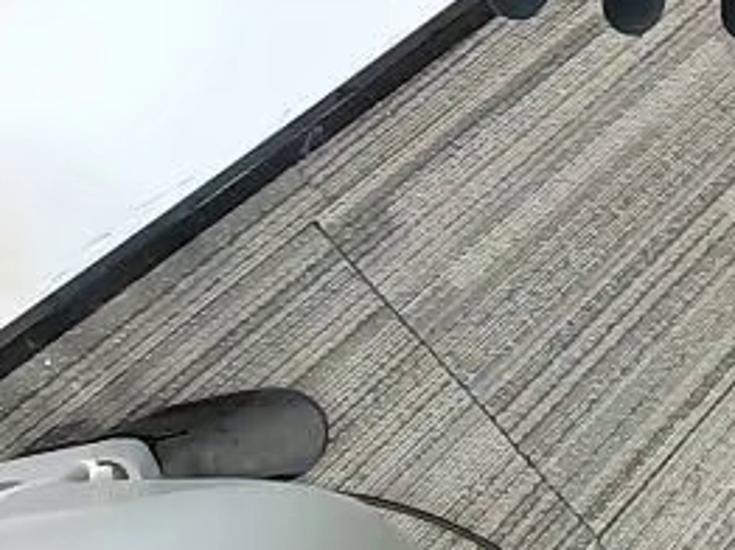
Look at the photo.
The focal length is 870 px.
Prompt: Find the depth of pixel (309, 82).
a: 1222 millimeters
b: 579 millimeters
Response: b

Prompt: How far does the camera sit from pixel (497, 63)?
a: 1380 millimeters
b: 301 millimeters
c: 644 millimeters
Response: c

Prompt: How far away from the viewer does pixel (455, 155) sit?
a: 287 millimeters
b: 630 millimeters
Response: b

Prompt: Given 300 millimeters, is pixel (708, 287) nearer the camera than that?
a: Yes
b: No
Response: b

Prompt: For this image, determine the depth of pixel (576, 231).
a: 312 millimeters
b: 635 millimeters
c: 1295 millimeters
d: 153 millimeters
Response: b

Prompt: How far is it from pixel (113, 253) over to pixel (497, 63)?
a: 291 millimeters
b: 163 millimeters
Response: a

Prompt: Where along the depth axis is pixel (702, 324), counting from the camera?
a: 1255 millimeters
b: 2463 millimeters
c: 326 millimeters
d: 640 millimeters
Response: d

Prompt: What's the depth of pixel (113, 253) in this frame?
a: 584 millimeters
b: 1629 millimeters
c: 1158 millimeters
d: 823 millimeters
Response: a

